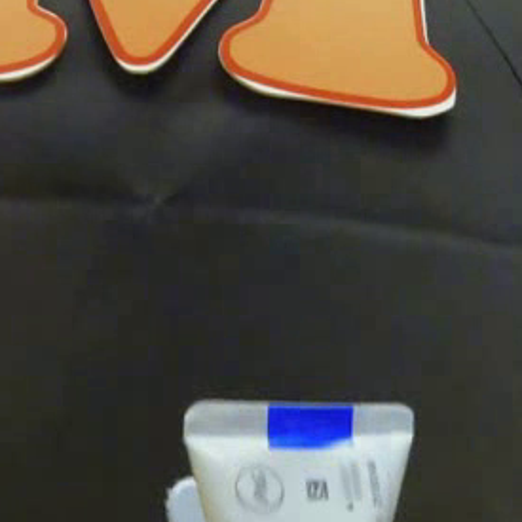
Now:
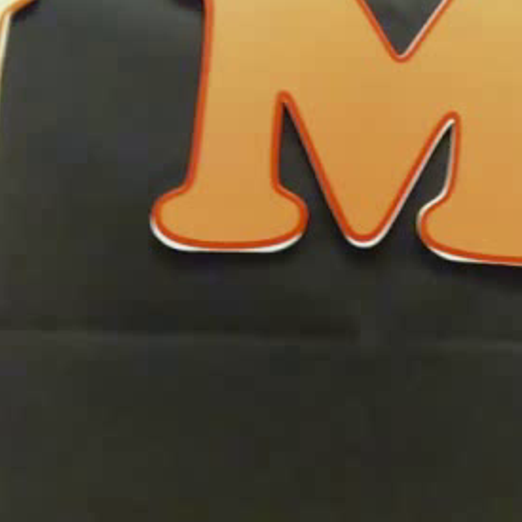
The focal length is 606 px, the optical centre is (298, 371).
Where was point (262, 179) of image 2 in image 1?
[19, 1]
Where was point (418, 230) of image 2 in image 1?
[219, 55]
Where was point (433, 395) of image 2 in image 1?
[248, 296]
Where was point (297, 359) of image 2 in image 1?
[34, 234]
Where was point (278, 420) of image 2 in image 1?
[4, 330]
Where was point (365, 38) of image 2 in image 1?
out of view
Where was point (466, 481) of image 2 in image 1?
hidden
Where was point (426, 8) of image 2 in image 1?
out of view
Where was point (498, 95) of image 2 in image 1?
out of view
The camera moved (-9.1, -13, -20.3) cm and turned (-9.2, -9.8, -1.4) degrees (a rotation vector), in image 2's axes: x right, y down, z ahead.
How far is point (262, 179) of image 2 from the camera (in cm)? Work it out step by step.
Match in image 1: (19, 1)
Lens distortion: too large to triangulate
Depth by eye ≈ 46.5 cm
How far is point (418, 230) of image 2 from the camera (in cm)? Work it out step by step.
Match in image 1: (219, 55)
Lens distortion: too large to triangulate
Depth by eye ≈ 49.0 cm
